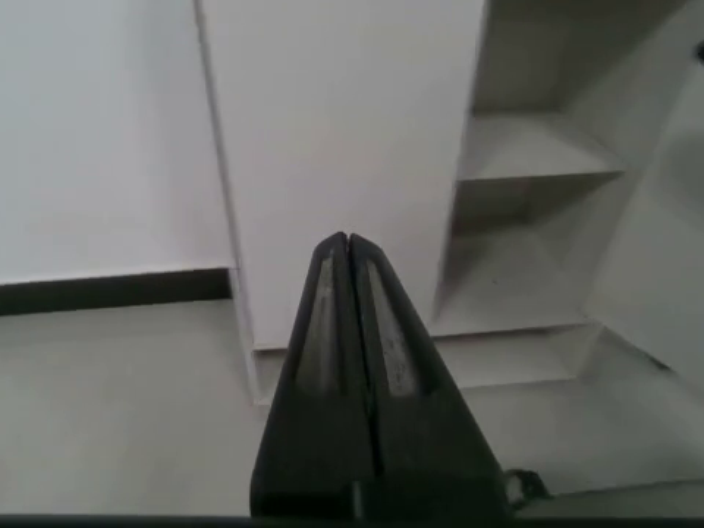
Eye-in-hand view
What's nearer the camera in this picture, the grey floor at (x=33, y=396) or point (x=56, y=41)? point (x=56, y=41)
How far into the scene is point (x=525, y=31), counting from the camera in cm? A rough figure will do. Leave out the unit. 64
Compared with point (x=540, y=201), is point (x=600, y=87) farther from the camera? (Y/N) N.
Can you see whether point (x=496, y=187) or point (x=140, y=423) is farther from the camera? point (x=496, y=187)
What's the z-distance of point (x=150, y=132) from the camera in cm? A rough figure will do. Leave out the unit. 60
How far is the grey floor at (x=33, y=396) away from point (x=600, y=87) in cm? A rough figure will do. Leave out the unit. 83
